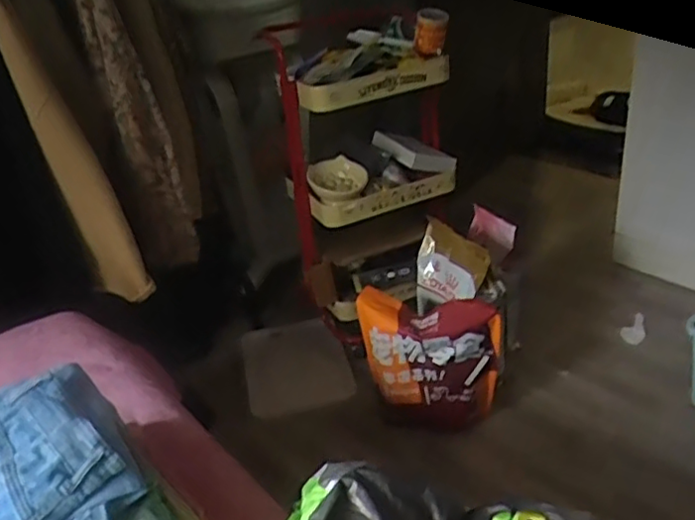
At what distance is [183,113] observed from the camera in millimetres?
1415

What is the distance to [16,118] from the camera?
3.873 ft

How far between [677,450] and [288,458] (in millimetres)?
852

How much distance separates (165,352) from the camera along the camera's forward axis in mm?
1623

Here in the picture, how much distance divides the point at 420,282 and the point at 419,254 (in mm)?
73

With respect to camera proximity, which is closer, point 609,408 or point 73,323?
point 73,323

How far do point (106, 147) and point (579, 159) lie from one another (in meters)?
1.85

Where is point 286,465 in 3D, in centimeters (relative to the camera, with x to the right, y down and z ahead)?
(-14.1, 47.0, 147.5)

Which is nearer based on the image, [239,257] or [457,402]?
[457,402]

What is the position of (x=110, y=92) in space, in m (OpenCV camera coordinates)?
(-0.481, -0.340, 1.295)

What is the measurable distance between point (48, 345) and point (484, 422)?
905mm

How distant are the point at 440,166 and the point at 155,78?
28.47 inches

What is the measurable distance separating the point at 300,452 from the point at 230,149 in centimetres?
86.3

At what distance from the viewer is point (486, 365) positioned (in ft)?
4.64

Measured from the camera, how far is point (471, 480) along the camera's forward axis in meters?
1.33

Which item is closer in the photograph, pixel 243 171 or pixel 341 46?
pixel 341 46

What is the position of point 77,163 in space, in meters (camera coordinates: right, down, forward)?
(-0.531, -0.189, 1.257)

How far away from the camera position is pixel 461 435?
141.1 cm

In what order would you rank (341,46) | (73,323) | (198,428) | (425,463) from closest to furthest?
(198,428) → (73,323) → (425,463) → (341,46)

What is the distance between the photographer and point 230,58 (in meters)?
1.66

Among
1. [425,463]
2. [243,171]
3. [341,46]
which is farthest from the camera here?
[243,171]

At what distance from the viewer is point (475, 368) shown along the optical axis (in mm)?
1387

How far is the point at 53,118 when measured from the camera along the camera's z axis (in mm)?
1215
